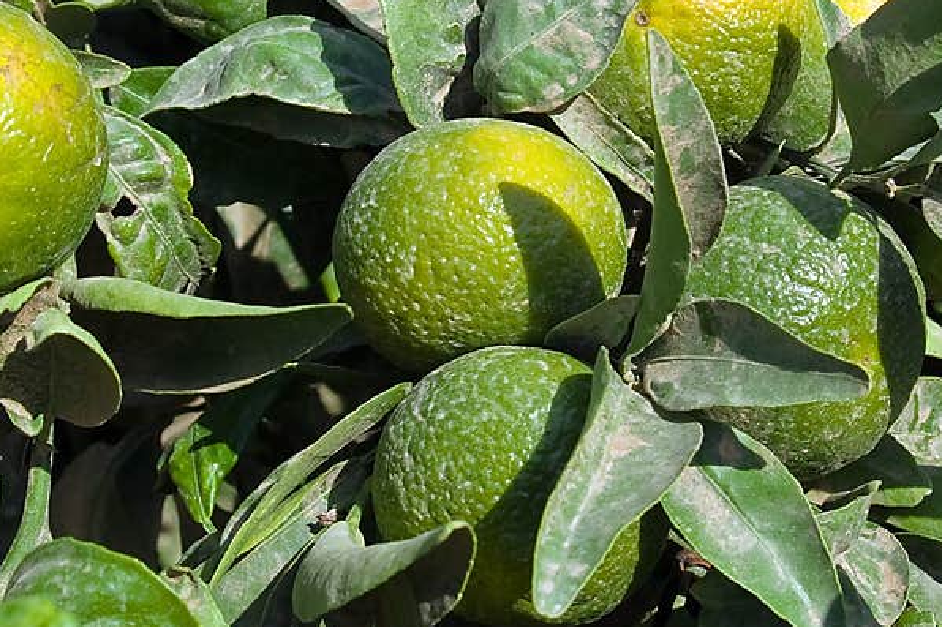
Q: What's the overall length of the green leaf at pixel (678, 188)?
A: 62 millimeters
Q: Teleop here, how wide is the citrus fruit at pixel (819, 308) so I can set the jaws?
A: 63 millimeters
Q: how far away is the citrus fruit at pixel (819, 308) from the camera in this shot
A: 487 millimeters
